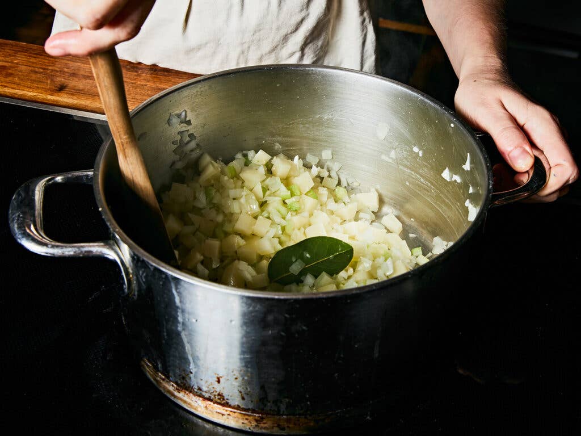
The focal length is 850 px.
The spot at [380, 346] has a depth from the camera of 48.2 centimeters.
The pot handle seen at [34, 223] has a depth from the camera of 51.0 centimeters.
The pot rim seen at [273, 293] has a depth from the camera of 44.6 centimeters.
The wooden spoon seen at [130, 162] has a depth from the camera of 52.6 centimeters.
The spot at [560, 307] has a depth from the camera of 60.4 centimeters.
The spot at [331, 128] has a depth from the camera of 68.3 centimeters.
